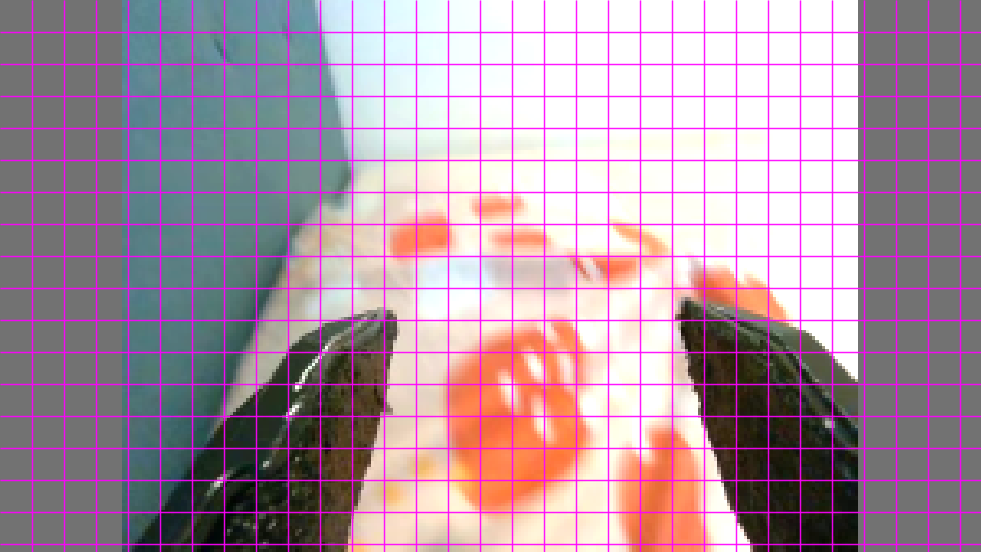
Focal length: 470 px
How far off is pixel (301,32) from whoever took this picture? 660 mm
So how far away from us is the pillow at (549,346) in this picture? 238 mm
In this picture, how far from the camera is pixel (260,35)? 471 mm
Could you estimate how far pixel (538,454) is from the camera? 210 mm
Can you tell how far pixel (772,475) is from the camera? 72 mm
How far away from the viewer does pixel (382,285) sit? 304 mm
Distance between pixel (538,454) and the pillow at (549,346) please 53 mm
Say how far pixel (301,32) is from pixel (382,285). 533 mm
